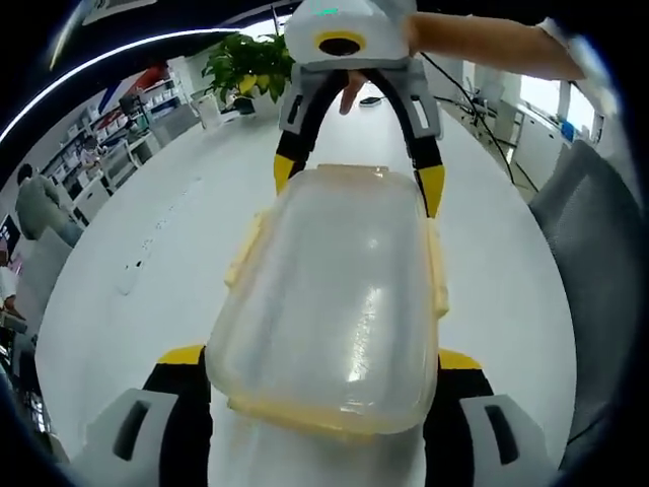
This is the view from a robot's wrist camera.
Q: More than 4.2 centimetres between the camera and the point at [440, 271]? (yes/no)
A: Yes.
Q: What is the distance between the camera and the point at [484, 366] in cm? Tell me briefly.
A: Its depth is about 11.6 centimetres.
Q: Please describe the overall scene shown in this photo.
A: A wide-angle view shows a clear plastic container with pale yellow edges above a large white table, between the jaws of the near gripper and a second, similar gripper opposite. A person's arm reaches to the far gripper, and a leafy plant stands nearby. The surroundings appear to be an office, with grey chairs, shelves and other people in the background.
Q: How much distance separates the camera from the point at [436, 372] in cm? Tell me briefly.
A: Depth: 6.9 centimetres.
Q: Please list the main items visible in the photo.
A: Clear container, grippers, table, plant, chairs, shelves, people
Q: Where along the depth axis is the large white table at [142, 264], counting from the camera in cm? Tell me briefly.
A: Roughly 23.7 centimetres from the viewpoint.
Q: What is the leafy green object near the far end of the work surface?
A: A potted plant
